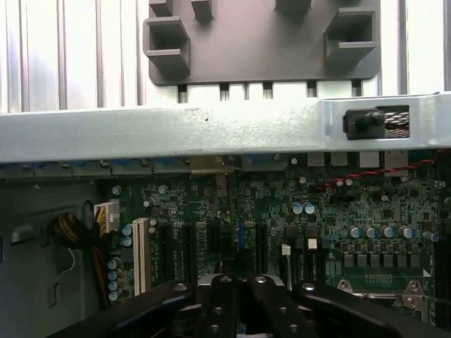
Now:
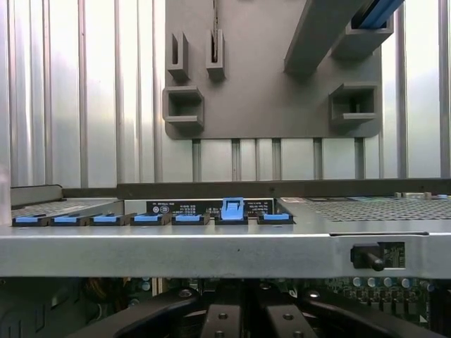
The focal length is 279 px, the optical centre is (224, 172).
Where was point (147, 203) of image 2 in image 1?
hidden
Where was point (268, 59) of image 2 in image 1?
out of view
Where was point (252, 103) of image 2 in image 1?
[242, 44]
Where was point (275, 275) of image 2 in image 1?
[252, 149]
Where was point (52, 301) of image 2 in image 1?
[13, 236]
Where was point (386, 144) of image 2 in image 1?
[386, 88]
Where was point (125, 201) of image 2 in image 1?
hidden
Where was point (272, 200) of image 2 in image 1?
hidden
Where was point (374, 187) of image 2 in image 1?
hidden
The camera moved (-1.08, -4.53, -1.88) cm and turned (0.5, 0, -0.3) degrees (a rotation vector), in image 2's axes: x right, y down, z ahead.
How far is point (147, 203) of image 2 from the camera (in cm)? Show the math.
Match in image 1: hidden, so can't triangulate
Depth by eye ~ 26.7 cm
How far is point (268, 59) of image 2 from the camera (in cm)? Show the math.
Match in image 1: out of view, so can't triangulate
Depth by eye ~ 26.6 cm
